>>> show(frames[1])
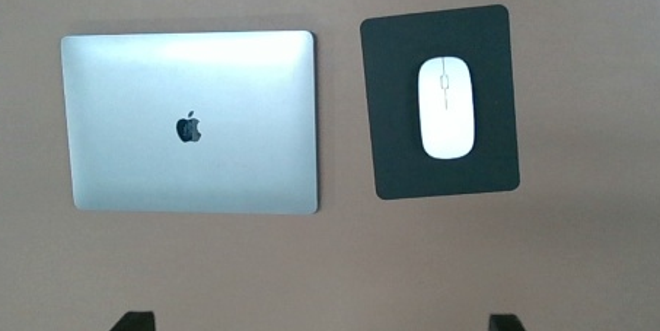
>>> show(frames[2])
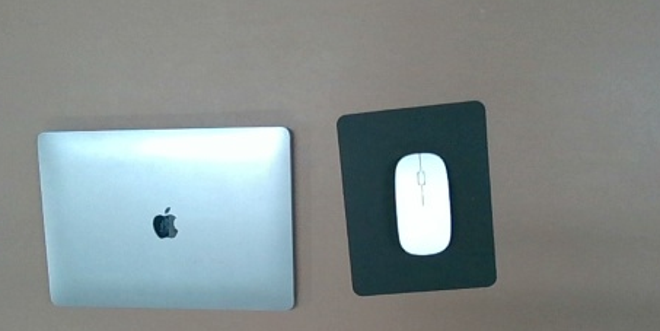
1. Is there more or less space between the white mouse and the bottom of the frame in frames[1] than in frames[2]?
more
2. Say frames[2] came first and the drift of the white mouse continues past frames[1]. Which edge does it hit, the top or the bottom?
the top
